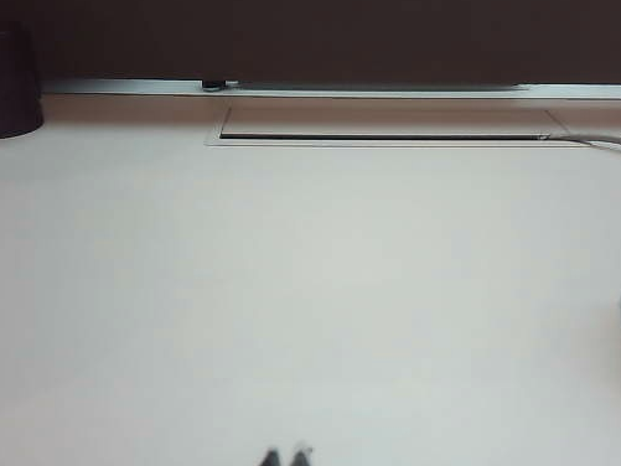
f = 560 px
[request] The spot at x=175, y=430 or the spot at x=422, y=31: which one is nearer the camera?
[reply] The spot at x=175, y=430
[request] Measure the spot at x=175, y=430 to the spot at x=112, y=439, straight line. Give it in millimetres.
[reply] About 29 mm
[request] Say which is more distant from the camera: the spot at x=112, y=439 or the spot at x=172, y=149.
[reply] The spot at x=172, y=149
